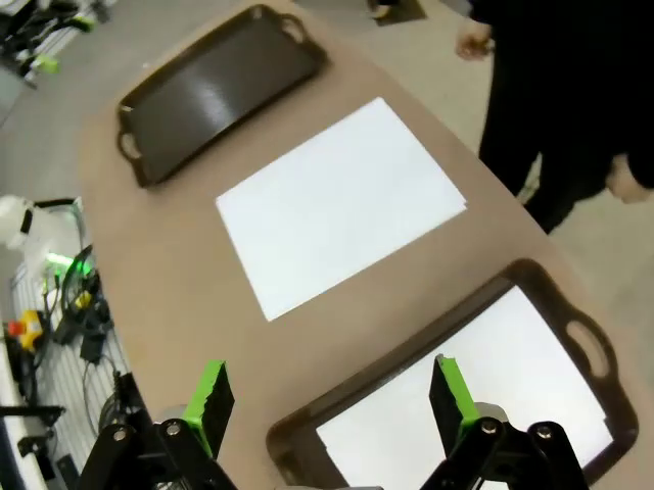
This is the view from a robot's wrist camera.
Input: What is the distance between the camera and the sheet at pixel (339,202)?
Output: The camera is 0.495 m from the sheet at pixel (339,202).
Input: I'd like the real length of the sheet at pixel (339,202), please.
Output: Approximately 0.301 m.
